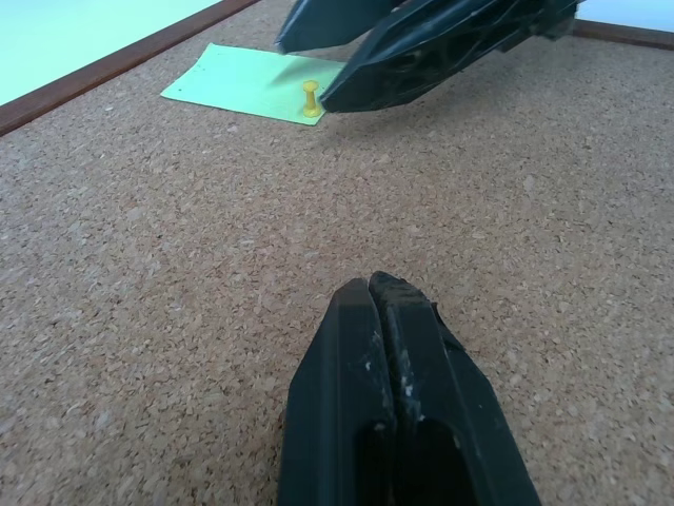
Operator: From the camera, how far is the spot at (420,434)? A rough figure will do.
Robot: Approx. 6 centimetres
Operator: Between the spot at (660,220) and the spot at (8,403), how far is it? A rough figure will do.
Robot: Approx. 18 centimetres
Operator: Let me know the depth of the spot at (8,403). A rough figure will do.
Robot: Approx. 9 centimetres
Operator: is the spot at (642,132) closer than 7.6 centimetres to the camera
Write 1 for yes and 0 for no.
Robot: 0
